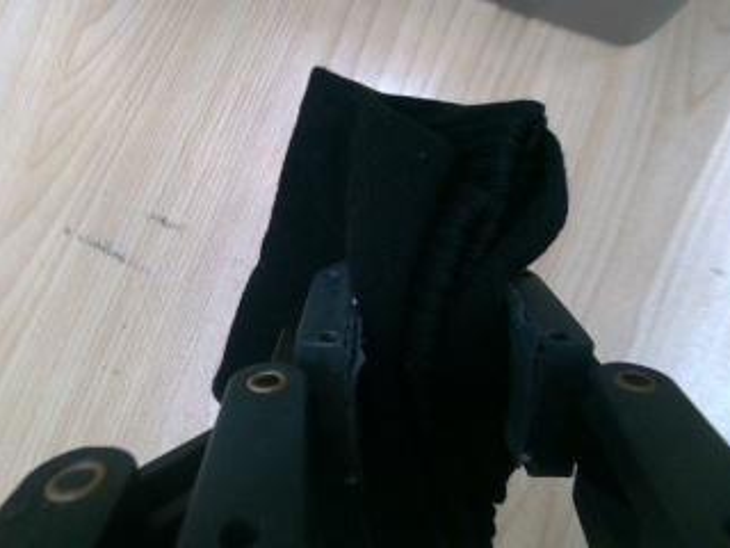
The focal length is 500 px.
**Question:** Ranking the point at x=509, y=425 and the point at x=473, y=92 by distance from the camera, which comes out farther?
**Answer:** The point at x=473, y=92

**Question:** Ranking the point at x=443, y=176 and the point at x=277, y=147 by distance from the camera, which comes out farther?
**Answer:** The point at x=277, y=147

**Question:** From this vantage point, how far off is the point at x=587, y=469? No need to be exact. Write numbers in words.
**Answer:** Seven centimetres

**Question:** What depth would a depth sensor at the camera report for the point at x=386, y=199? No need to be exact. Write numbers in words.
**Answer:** Nine centimetres

